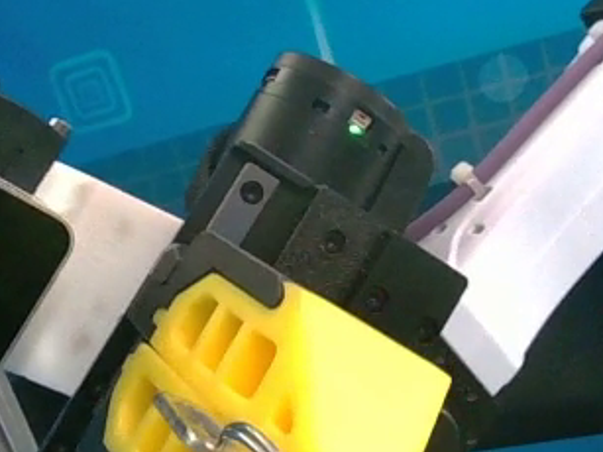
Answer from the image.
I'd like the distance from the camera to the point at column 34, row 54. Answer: Around 77.5 cm.
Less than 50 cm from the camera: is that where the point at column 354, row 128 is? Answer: Yes.
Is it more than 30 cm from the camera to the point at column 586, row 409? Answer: Yes.
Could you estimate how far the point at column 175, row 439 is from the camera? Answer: Around 12.8 cm.
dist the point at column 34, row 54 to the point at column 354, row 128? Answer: Around 61.3 cm.
